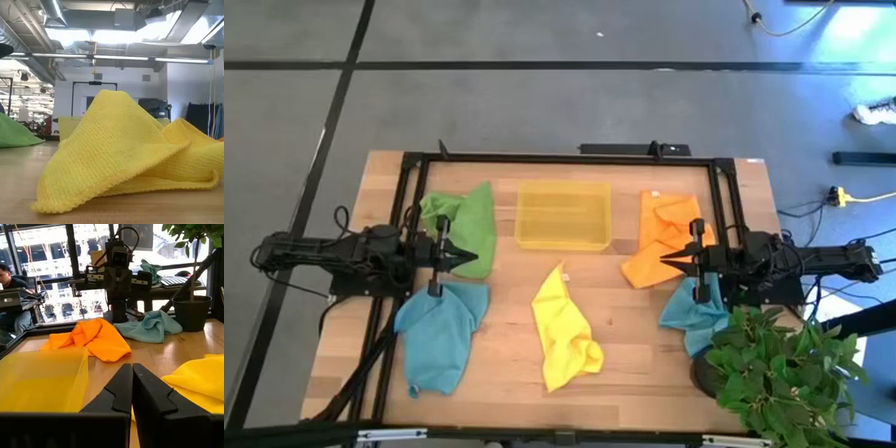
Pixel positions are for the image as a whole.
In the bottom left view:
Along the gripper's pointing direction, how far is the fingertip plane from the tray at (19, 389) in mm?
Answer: 284 mm
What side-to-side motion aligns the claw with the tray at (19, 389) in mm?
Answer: left: 223 mm
